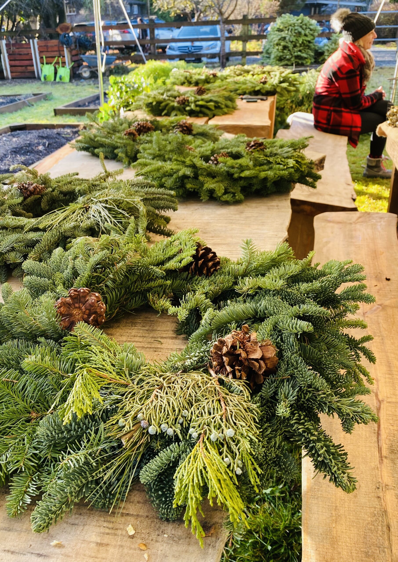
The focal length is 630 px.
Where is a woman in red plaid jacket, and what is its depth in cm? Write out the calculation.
Pixel: (349, 90)
Endpoints: (343, 8), (366, 176)
Apparent span = sqrt((366 - 343)^2 + (176 - 8)^2) = 170 px
Physical span ≈ 120.6 cm
Depth = focal length * physical span / apparent span = 630 * 120.6 / 170 = 446.9 cm
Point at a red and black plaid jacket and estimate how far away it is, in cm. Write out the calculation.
Pixel: (342, 94)
Endpoints: (338, 134), (347, 43)
Apparent span = sqrt((347 - 338)^2 + (134 - 43)^2) = 91 px
Physical span ≈ 64.8 cm
Depth = focal length * physical span / apparent span = 630 * 64.8 / 91 = 448.6 cm
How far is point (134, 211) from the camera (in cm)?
241.2
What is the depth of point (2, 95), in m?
3.433
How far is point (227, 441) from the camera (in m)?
1.755
